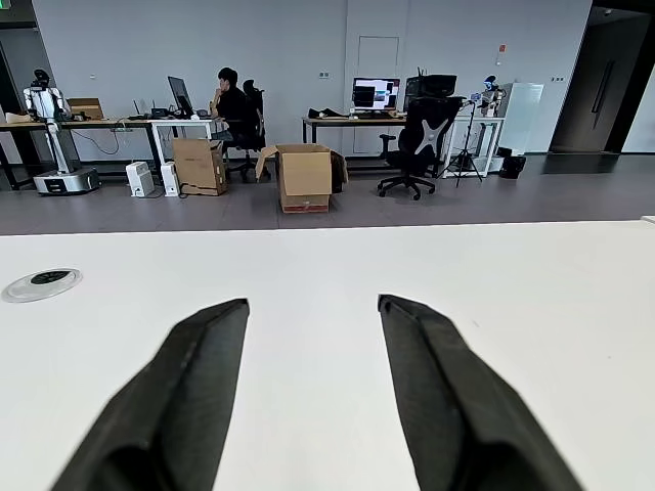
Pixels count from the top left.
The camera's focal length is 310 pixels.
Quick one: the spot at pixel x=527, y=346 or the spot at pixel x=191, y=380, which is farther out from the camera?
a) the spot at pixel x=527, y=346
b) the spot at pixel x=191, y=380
a)
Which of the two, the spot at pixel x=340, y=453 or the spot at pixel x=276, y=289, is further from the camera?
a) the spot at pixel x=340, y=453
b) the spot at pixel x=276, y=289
b)
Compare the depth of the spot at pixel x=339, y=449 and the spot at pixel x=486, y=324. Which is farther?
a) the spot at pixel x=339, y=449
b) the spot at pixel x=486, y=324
b)
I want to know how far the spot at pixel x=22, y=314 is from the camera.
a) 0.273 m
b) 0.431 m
a)
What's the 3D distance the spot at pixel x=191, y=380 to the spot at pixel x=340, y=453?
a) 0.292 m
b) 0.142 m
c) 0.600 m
b)
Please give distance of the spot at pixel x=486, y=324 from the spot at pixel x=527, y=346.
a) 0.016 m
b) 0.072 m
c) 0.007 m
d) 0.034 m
d)
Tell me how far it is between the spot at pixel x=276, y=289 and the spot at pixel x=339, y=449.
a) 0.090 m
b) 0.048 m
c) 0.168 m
c)
